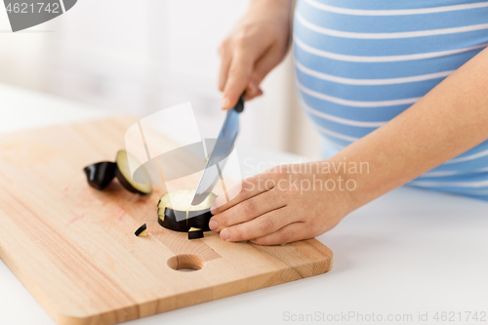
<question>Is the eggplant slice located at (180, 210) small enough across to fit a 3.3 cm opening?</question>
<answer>no</answer>
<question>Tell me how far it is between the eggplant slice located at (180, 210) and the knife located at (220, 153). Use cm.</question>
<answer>11.9 cm</answer>
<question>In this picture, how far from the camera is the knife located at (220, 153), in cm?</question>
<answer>103.7 cm</answer>
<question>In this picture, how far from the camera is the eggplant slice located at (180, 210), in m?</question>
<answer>0.951 m</answer>
